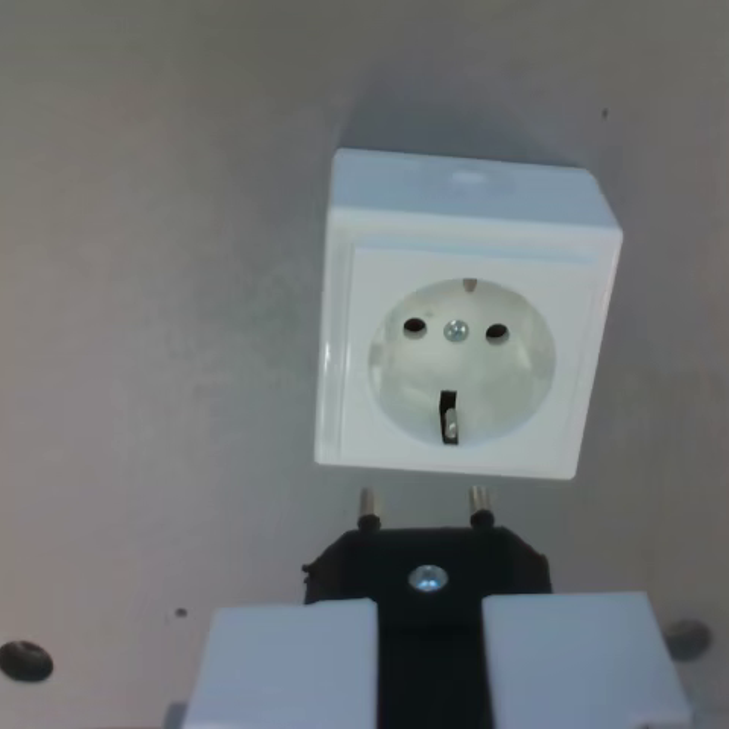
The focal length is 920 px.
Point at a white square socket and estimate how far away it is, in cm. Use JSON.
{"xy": [470, 274], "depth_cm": 18.4}
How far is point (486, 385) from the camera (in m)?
0.214
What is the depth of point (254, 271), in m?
0.238
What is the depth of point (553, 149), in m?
0.225
